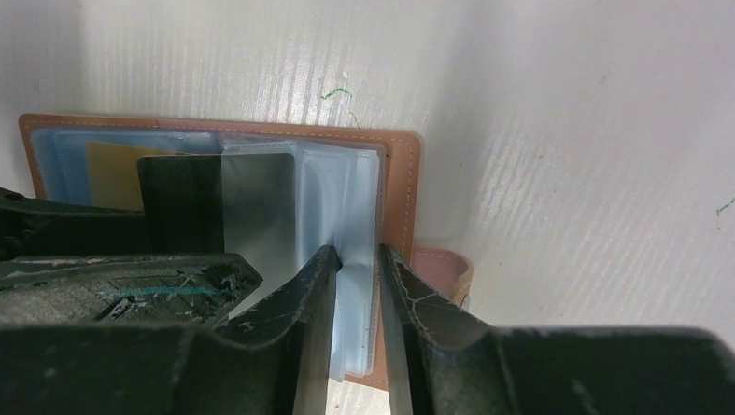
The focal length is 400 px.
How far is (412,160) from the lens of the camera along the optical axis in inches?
5.54

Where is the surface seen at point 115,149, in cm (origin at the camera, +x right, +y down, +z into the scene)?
(-9.8, -2.3, 15.4)

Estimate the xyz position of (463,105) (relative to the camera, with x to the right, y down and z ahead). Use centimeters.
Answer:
(3.2, -3.4, 13.4)

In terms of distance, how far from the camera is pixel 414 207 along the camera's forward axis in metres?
0.15

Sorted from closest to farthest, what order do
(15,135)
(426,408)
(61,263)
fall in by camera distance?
(426,408) < (61,263) < (15,135)

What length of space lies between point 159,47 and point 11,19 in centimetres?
6.2

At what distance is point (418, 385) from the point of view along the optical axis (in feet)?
0.20

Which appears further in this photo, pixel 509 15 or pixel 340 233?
pixel 340 233

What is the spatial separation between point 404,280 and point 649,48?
0.329ft

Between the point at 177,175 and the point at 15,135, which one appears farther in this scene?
the point at 15,135

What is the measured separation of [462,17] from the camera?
12.6cm

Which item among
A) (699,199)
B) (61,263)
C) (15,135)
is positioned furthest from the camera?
(15,135)

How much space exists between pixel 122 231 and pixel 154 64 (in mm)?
62

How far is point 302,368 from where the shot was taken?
0.07m

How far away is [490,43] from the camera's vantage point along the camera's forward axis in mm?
127

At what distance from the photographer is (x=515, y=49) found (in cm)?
12.6

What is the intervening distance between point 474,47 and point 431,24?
1.5cm

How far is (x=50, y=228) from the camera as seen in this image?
133mm

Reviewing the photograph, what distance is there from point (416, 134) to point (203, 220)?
0.08 metres

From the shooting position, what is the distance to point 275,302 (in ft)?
0.30

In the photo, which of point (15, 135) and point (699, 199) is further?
point (15, 135)

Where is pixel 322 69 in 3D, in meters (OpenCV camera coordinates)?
(-0.015, -0.047, 0.137)

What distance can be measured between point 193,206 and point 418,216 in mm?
82
